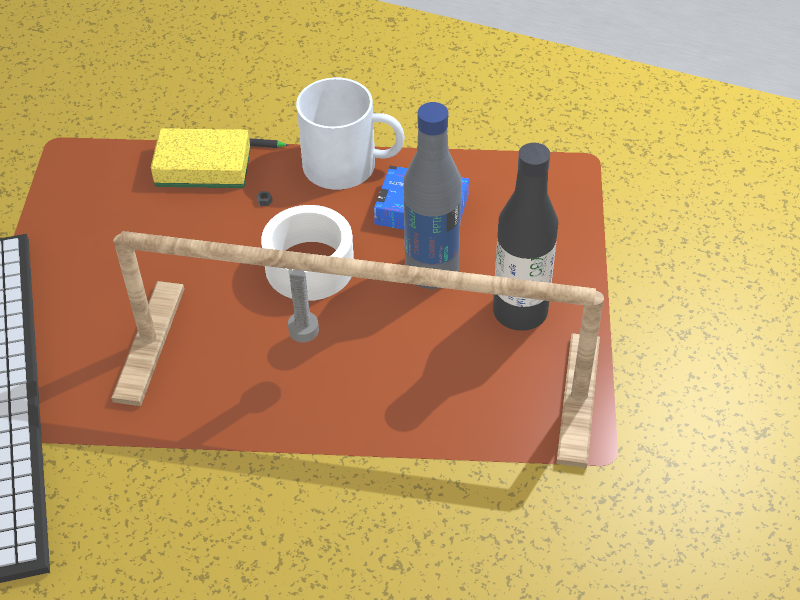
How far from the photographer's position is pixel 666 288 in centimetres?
141.2

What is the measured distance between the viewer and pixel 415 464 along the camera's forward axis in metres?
1.270

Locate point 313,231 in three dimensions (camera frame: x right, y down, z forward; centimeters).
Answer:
(-9.8, -7.7, 145.0)

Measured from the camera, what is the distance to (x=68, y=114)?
1610 millimetres

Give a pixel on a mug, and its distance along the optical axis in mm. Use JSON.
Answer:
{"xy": [345, 144], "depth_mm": 1465}

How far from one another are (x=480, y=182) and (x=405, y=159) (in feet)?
0.319

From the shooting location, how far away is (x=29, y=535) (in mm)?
1205

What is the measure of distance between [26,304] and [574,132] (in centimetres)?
67.8

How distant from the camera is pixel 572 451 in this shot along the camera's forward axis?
1263 mm

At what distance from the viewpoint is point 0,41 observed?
5.594 feet

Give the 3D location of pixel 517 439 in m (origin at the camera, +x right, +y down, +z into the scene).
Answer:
(0.118, 0.140, 1.287)

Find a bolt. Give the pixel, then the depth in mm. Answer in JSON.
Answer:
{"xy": [302, 317], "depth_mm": 1275}

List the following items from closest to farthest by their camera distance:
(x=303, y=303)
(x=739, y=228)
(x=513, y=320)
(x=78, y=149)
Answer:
(x=303, y=303) < (x=513, y=320) < (x=739, y=228) < (x=78, y=149)

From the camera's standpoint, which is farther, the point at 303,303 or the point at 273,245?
the point at 273,245

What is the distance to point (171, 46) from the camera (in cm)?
169.3

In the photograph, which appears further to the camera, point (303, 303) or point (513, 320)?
point (513, 320)

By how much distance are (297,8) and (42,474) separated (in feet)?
2.538

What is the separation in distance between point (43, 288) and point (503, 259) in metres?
0.514

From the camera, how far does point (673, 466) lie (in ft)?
4.148
